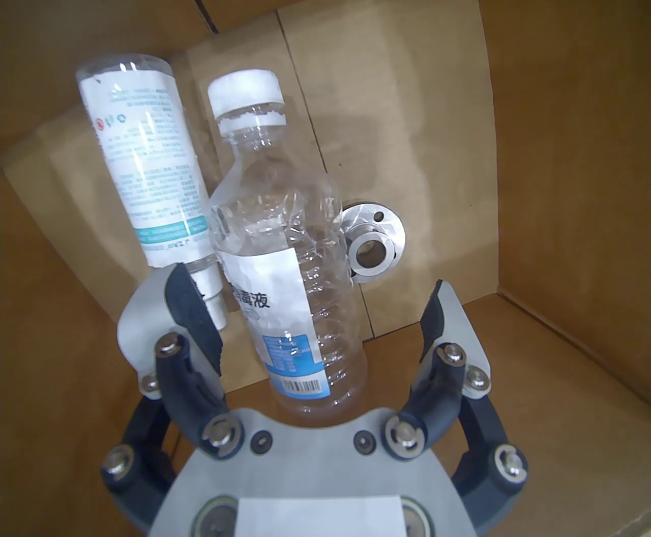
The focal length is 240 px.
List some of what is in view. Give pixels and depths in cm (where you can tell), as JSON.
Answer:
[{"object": "clear plastic bottle", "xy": [286, 243]}, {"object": "metal flange", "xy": [375, 241]}, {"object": "white-labelled tube", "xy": [147, 168], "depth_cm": 11.9}]

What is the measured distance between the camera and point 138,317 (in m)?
0.08

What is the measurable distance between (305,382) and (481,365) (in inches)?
3.29

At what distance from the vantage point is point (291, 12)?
0.397 ft

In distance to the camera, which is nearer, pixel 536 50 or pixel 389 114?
pixel 536 50

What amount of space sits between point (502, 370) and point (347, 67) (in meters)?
0.19

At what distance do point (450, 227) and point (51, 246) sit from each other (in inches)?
10.83

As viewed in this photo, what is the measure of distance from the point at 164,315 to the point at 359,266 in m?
0.12

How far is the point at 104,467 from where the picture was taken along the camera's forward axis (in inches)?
2.37

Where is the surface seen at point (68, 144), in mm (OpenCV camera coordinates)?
(-154, -78, 138)

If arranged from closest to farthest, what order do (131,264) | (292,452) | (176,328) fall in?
(292,452) → (176,328) → (131,264)

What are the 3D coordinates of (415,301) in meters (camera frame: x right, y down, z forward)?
(0.077, 0.024, 0.187)

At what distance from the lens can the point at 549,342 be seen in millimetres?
138

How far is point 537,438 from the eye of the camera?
0.10m

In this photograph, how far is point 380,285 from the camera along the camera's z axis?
180 mm

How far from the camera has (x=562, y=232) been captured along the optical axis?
11.7 centimetres

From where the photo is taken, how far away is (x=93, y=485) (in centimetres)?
12.1

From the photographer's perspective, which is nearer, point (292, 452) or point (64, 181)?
point (292, 452)
